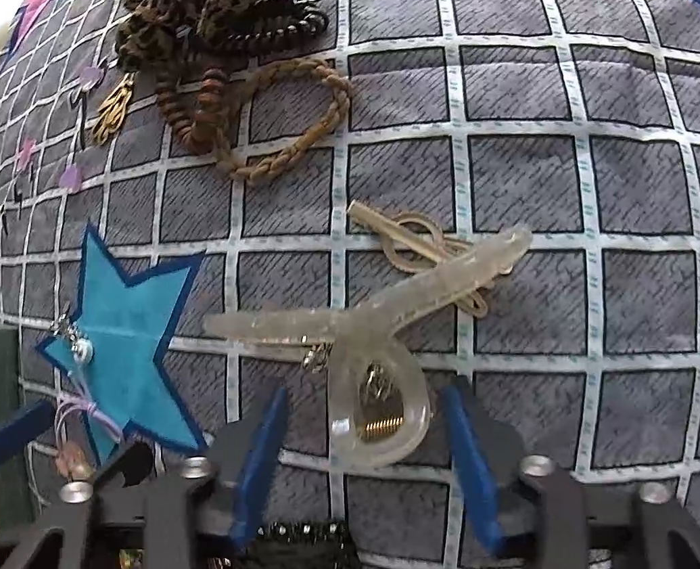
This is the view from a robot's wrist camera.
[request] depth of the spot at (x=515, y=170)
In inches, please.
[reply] 5.1
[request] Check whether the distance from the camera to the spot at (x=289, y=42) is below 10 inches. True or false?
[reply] true
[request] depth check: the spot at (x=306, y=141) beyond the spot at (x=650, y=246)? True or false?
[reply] true
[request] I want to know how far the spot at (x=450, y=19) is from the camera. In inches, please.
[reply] 5.4
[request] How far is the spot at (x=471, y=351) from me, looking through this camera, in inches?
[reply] 5.1
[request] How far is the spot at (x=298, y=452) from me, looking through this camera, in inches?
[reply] 5.7
